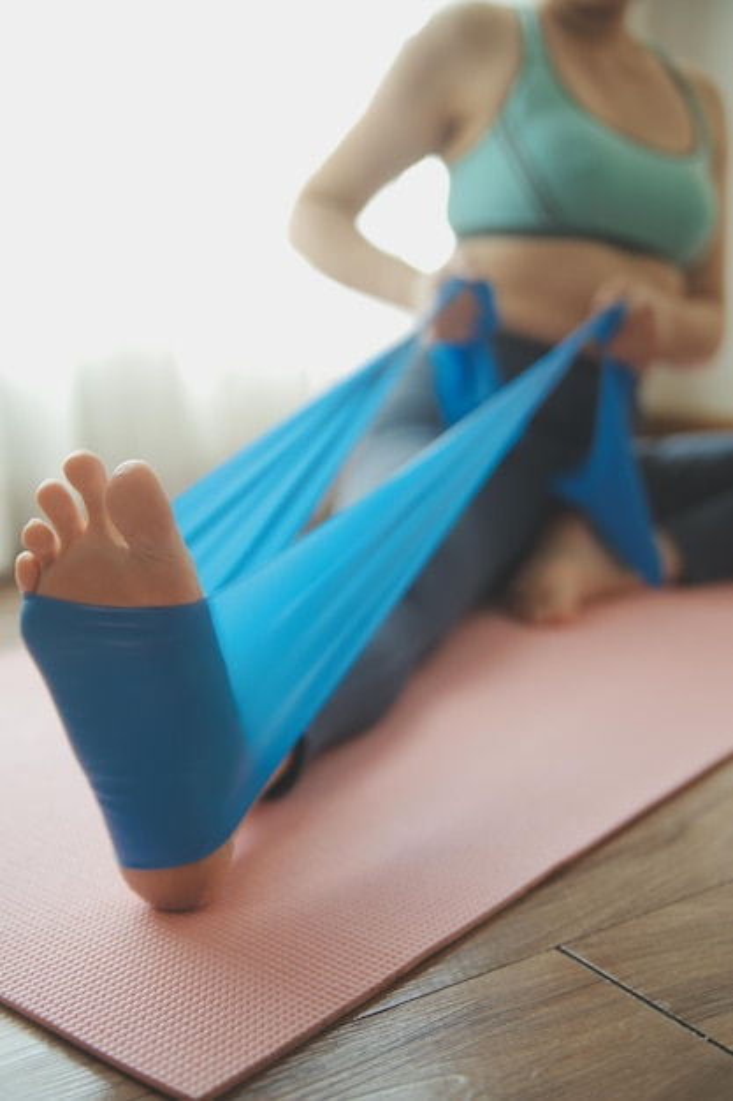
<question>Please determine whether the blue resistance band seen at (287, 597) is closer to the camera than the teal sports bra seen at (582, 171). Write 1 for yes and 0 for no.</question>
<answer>1</answer>
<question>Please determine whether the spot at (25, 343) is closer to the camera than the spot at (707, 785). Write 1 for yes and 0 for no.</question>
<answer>0</answer>
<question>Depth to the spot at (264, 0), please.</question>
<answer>2.34m.</answer>
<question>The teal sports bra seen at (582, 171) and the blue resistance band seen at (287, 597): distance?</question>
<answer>0.81m.</answer>
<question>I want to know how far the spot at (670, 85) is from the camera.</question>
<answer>2.12m.</answer>
